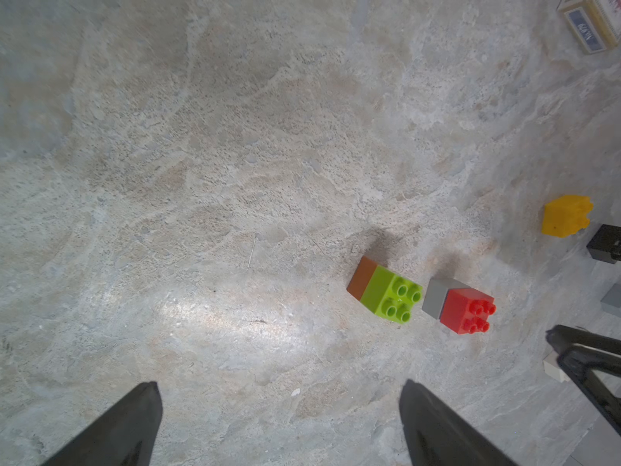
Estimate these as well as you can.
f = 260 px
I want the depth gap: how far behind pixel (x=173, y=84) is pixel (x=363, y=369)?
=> roughly 12.1 cm
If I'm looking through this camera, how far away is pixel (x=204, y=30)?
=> roughly 13.5 cm
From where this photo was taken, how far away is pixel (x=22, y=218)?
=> roughly 11.9 cm
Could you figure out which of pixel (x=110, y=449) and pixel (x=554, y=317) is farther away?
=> pixel (x=554, y=317)
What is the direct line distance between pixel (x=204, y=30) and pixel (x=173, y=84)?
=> roughly 3.1 cm
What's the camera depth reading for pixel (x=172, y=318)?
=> roughly 16.5 cm
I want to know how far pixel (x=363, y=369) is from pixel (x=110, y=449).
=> roughly 23.2 cm
